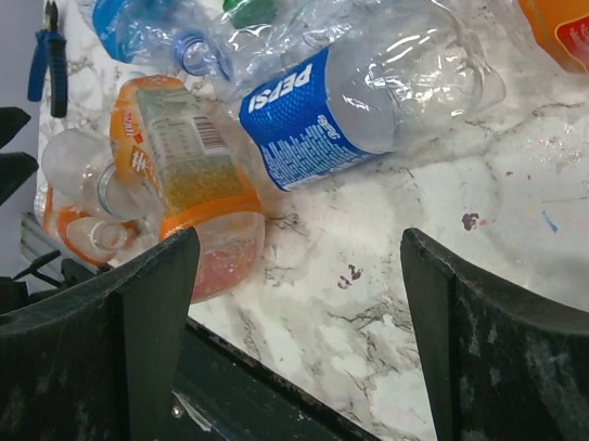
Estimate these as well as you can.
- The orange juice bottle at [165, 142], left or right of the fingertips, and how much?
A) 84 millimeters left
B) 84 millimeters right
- A
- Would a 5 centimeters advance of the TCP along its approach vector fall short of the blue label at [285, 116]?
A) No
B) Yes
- B
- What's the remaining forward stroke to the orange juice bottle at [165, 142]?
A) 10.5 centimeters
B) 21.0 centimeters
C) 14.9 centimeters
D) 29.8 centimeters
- A
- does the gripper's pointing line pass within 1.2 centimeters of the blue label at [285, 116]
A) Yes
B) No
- B
